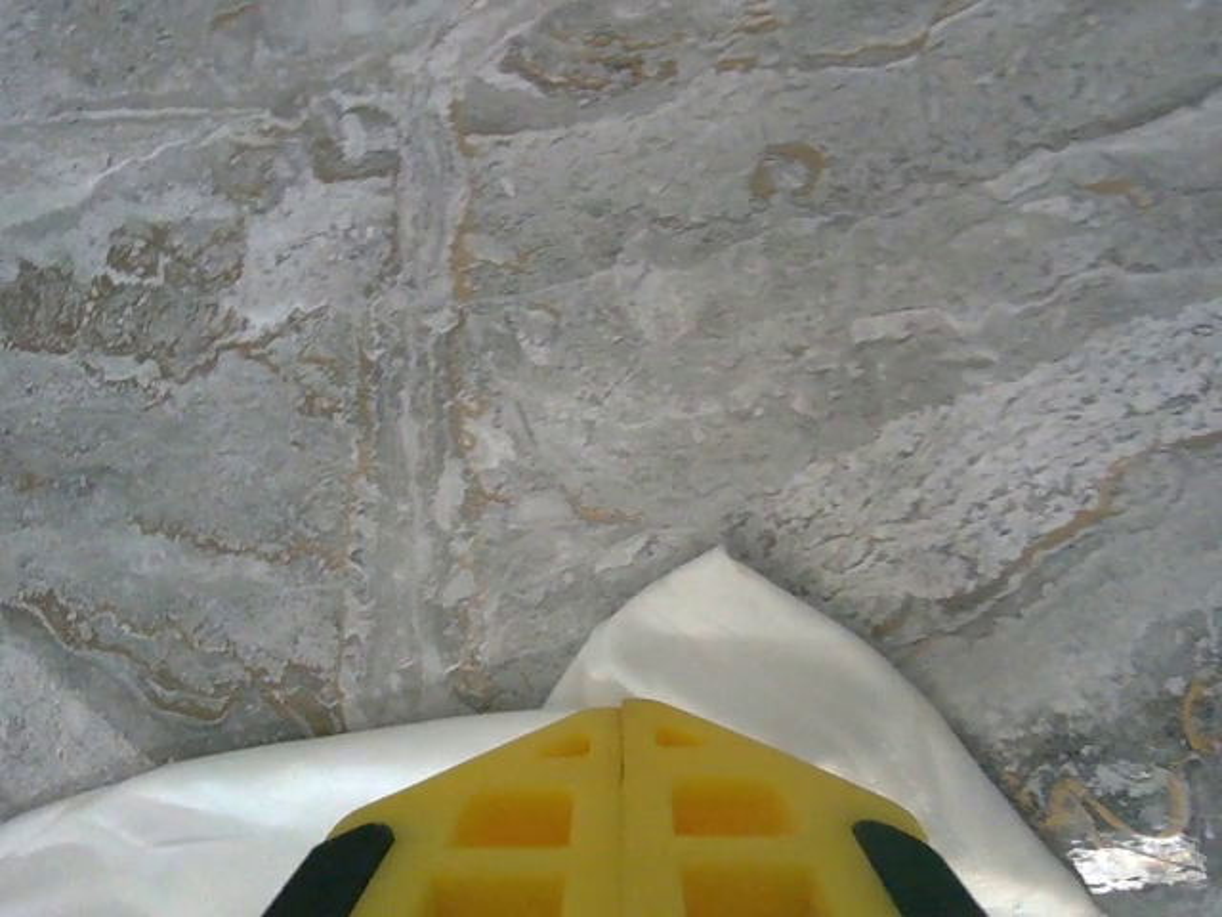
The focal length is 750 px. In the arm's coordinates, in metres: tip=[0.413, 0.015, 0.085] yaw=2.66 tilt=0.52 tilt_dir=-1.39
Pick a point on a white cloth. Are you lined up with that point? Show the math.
White cloth: at (197, 839)
Going straight down, the gripper lands at: (722, 621)
Offset right in the picture ≈ -0.155 m
Offset up in the picture ≈ -0.077 m
Picture right, in the arm's axes = (cos(yaw), sin(yaw)) = (cos(2.66), sin(2.66)) = (-0.886, 0.463)
Picture up, in the arm's axes = (-sin(yaw), cos(yaw)) = (-0.463, -0.886)
Move = offset right * picture right + offset up * picture up = -0.155 * (-0.886, 0.463) + (-0.077) * (-0.463, -0.886) = (0.173, -0.004) m
Goal = tip + move = (0.413, 0.015) + (0.173, -0.004) = (0.586, 0.011) m
Length of the move = sqrt(0.173^2 + (-0.004)^2) = 0.173 m
Lined up (within 0.02 m)? 0.173 >= 0.02, so no
